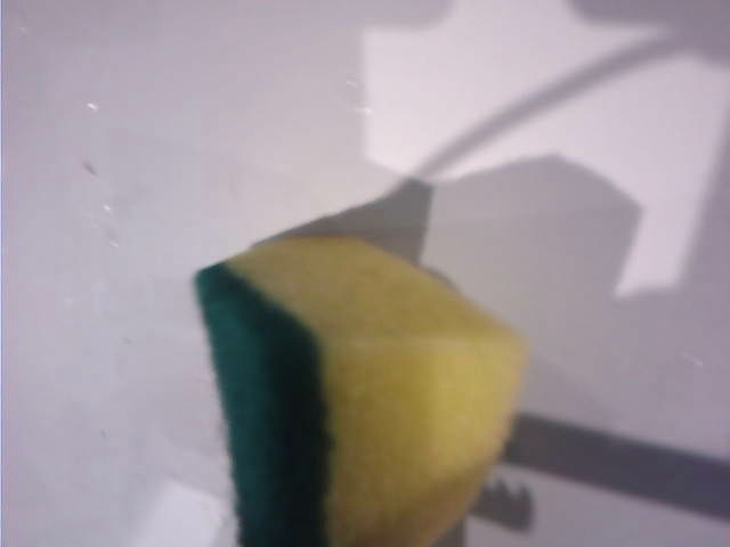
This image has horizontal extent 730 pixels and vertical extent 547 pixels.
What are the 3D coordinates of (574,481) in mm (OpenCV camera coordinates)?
(38, 40, 98)

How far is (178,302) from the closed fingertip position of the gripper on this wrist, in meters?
0.055

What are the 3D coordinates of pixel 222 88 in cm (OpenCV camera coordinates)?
(-3.1, -3.9, 11.0)

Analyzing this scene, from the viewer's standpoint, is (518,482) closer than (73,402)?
Yes

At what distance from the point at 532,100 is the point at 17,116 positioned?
0.407 ft

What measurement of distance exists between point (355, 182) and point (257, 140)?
0.024 m

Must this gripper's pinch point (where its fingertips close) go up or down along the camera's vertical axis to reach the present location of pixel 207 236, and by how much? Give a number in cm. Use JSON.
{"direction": "up", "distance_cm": 4.5}

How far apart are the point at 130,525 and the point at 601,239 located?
0.139 metres

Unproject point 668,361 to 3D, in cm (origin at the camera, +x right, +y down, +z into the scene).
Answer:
(5.1, 1.5, 8.9)

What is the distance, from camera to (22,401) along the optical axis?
148 mm

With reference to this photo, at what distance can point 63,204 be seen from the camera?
13.0cm

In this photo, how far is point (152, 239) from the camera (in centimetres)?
12.3

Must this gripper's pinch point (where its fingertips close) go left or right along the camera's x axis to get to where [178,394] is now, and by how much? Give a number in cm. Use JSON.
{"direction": "left", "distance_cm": 3.9}

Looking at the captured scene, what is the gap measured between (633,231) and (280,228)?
68 millimetres

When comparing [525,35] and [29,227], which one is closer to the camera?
[525,35]

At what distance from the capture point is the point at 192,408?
12.7cm

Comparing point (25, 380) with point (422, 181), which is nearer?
point (422, 181)

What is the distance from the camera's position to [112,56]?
0.118 metres

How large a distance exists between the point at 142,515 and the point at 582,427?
11.5cm

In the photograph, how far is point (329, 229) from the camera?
0.351 ft

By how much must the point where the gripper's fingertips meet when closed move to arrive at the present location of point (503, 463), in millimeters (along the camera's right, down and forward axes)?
(35, 1, 7)

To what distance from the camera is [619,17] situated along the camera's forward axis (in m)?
0.083

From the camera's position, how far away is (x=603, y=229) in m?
0.090

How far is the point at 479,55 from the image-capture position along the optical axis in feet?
0.300
